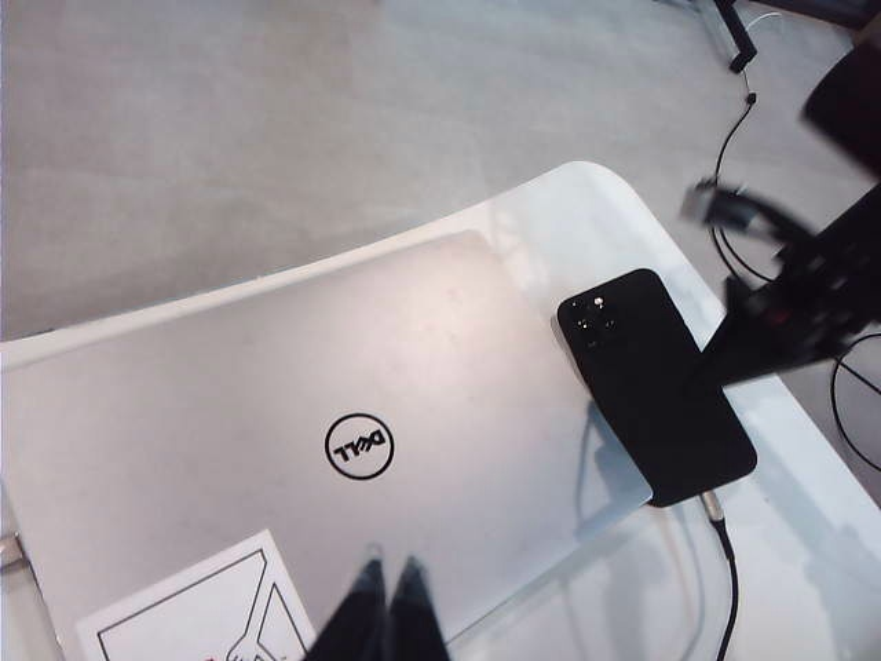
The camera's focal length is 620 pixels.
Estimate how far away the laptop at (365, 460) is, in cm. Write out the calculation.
True size ≈ 32.5 cm
Edges: (32, 562), (587, 393)
Size in the image = √((587 − 32)² + (562 − 393)²) = 580 px
Distance from the camera = focal length × true size / size in the image = 620 × 32.5 / 580 = 34.7 cm
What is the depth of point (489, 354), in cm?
42.1
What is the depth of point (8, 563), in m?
0.288
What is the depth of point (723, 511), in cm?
44.4
